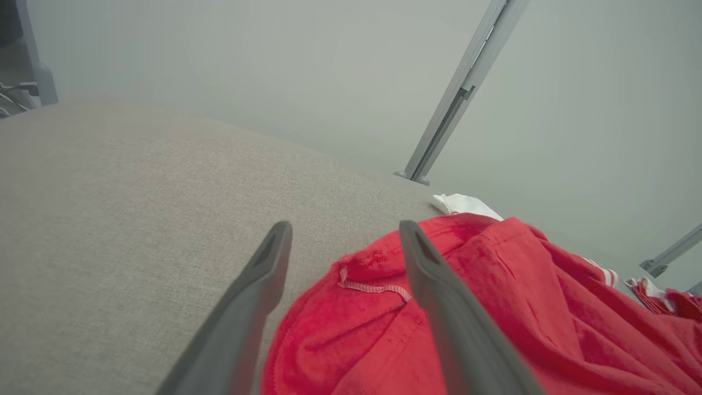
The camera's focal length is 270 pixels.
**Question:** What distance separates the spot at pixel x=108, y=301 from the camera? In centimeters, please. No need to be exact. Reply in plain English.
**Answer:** Looking through the camera, the spot at pixel x=108, y=301 is about 16 cm away.

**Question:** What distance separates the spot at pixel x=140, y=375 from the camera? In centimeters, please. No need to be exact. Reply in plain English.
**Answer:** Looking through the camera, the spot at pixel x=140, y=375 is about 14 cm away.

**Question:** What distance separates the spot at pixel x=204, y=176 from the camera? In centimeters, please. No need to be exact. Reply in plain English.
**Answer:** Looking through the camera, the spot at pixel x=204, y=176 is about 27 cm away.

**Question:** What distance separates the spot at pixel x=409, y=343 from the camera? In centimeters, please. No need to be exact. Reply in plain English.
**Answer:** Looking through the camera, the spot at pixel x=409, y=343 is about 18 cm away.

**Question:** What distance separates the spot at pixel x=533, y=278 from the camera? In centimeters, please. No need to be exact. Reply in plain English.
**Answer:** Looking through the camera, the spot at pixel x=533, y=278 is about 20 cm away.

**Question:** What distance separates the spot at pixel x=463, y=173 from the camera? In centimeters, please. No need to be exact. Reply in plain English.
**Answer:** Looking through the camera, the spot at pixel x=463, y=173 is about 76 cm away.

